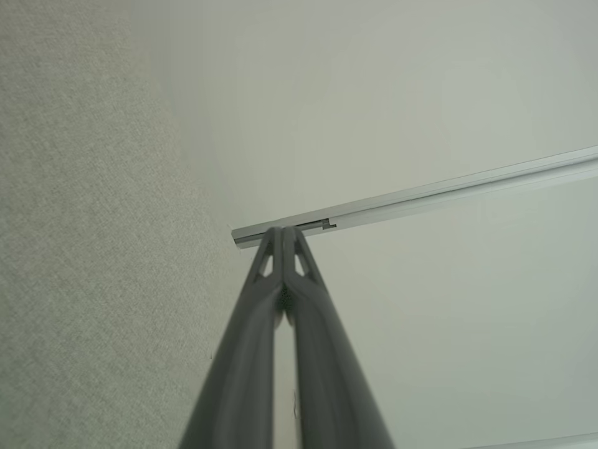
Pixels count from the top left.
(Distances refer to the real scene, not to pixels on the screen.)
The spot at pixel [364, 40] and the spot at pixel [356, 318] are 71.0 cm apart.
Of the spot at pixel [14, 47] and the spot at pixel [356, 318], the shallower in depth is the spot at pixel [14, 47].
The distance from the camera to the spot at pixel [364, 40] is 57.7 cm.
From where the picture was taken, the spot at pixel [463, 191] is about 70.7 cm away.
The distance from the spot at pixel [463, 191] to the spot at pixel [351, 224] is 26.5 cm.
